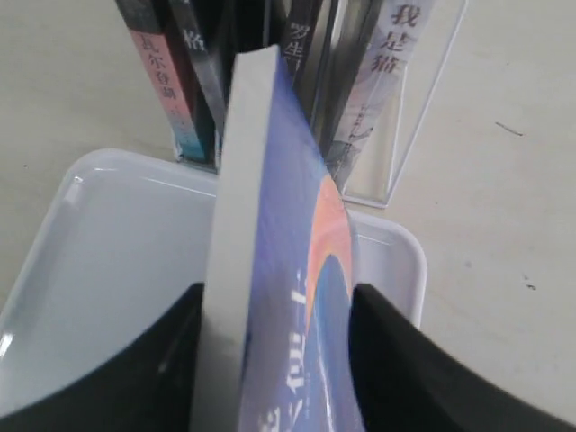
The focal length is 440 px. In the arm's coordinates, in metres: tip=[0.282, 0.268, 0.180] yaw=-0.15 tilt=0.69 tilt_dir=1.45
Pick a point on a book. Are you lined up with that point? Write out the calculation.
Book: pixel (148, 18)
Spot straight below the gripper: (286, 336)
Error right in the picture ≈ -0.059 m
Error up in the picture ≈ 0.126 m
Picture right, in the arm's axes = (cos(yaw), sin(yaw)) = (cos(-0.15), sin(-0.15)) = (0.989, -0.149)
Picture up, in the arm's axes = (-sin(yaw), cos(yaw)) = (0.149, 0.989)
Move = error right * picture right + error up * picture up = -0.059 * (0.989, -0.149) + 0.126 * (0.149, 0.989) = (-0.040, 0.133) m
New position = tip + move = (0.282, 0.268) + (-0.040, 0.133) = (0.242, 0.401) m
Distance to move = sqrt((-0.040)^2 + 0.133^2) = 0.139 m
Lined up (within 0.02 m)? 0.139 >= 0.02, so no
